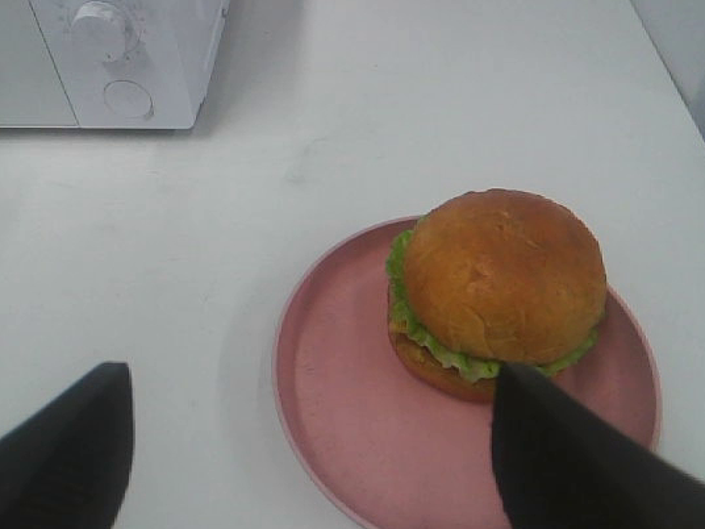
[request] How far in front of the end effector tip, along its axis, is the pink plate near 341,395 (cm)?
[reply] 22.0 cm along the approach axis.
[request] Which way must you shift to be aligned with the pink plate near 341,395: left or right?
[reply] From what I can see, right.
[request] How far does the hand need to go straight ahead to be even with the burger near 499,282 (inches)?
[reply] Looks like 6.8 in.
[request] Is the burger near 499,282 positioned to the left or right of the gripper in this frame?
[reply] Looks like right.
